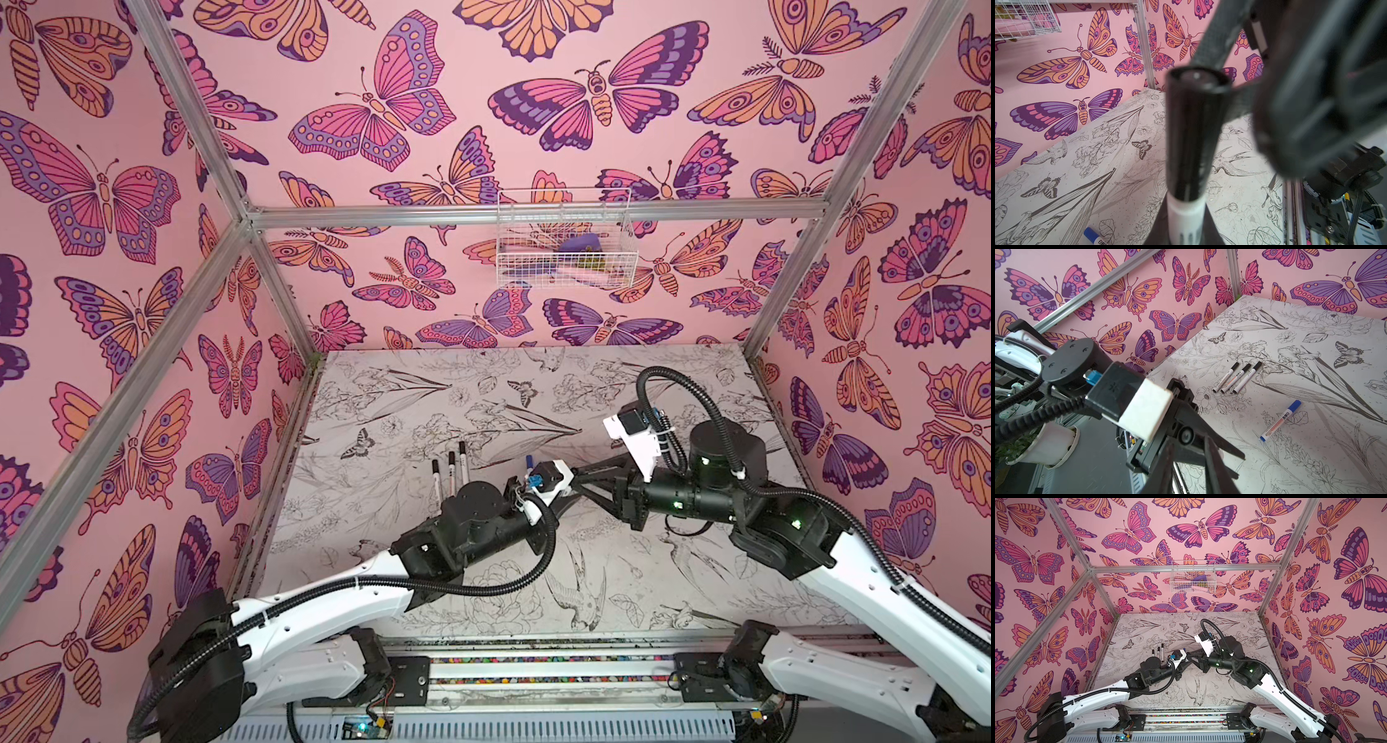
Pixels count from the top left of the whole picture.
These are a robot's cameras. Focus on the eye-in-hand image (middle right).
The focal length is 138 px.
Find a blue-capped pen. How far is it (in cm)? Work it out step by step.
Location: (1280, 420)
Opposite edges: (1261, 440), (1300, 400)
Apparent span = √((1300 − 1261)² + (440 − 400)²) = 56 px
Actual span ≈ 14.0 cm
Depth = focal length × actual span / apparent span = 138 × 14.0 / 56 = 34.5 cm
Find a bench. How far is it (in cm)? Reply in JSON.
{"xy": [1313, 461], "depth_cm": 28.9}
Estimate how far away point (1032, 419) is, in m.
0.088
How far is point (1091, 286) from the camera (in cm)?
49.3
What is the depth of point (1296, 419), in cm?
34.4
